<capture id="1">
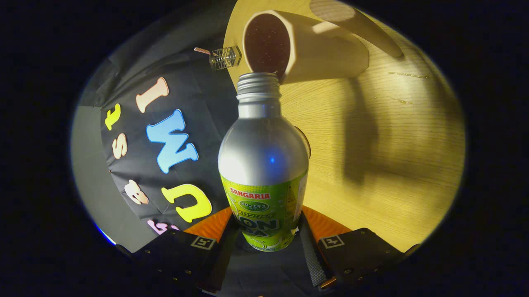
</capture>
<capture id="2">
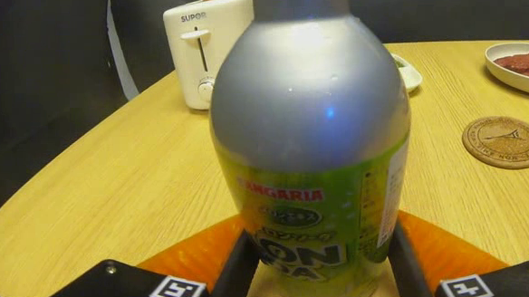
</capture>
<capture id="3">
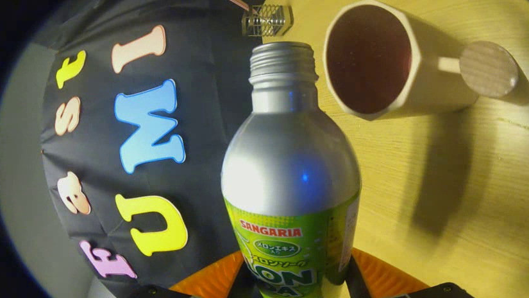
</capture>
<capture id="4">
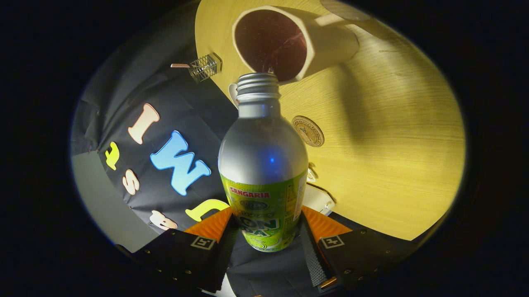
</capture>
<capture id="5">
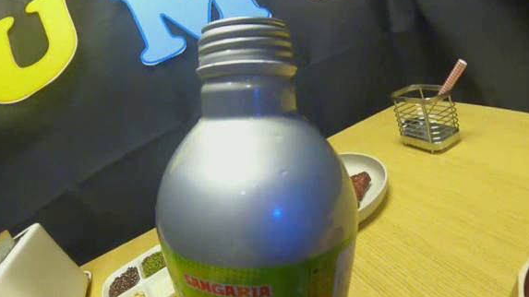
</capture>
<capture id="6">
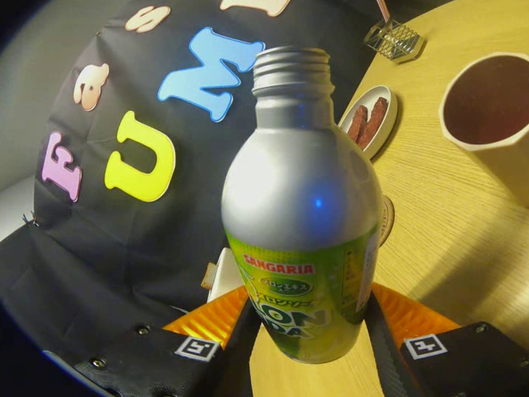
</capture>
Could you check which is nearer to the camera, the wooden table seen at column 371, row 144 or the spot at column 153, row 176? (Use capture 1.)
The wooden table seen at column 371, row 144 is the nearer one.
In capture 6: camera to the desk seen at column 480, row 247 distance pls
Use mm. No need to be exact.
136 millimetres from the camera.
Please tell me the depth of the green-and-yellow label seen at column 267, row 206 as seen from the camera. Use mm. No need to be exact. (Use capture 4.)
Estimated at 85 millimetres.
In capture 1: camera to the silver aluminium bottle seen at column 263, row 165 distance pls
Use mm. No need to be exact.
Depth: 74 millimetres.
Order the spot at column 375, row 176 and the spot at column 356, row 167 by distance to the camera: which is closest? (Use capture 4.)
It's the spot at column 375, row 176.
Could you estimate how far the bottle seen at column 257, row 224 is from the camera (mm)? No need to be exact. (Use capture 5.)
Around 70 millimetres.
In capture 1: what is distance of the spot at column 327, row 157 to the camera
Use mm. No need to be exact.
It's about 239 millimetres away.
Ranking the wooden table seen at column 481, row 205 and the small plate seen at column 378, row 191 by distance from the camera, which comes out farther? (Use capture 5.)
Farther: the small plate
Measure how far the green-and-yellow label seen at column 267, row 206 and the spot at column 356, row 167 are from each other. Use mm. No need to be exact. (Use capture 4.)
259 millimetres or so.
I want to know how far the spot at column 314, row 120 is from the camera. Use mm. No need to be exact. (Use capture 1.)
Roughly 226 millimetres from the viewpoint.
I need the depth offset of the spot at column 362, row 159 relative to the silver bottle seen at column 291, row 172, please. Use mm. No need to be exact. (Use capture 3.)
Just about 198 millimetres.
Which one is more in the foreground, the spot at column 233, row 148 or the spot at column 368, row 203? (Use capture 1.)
Looks like the spot at column 233, row 148.
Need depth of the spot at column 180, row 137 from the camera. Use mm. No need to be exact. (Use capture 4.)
Roughly 617 millimetres.
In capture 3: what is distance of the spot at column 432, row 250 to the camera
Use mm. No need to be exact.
Roughly 149 millimetres.
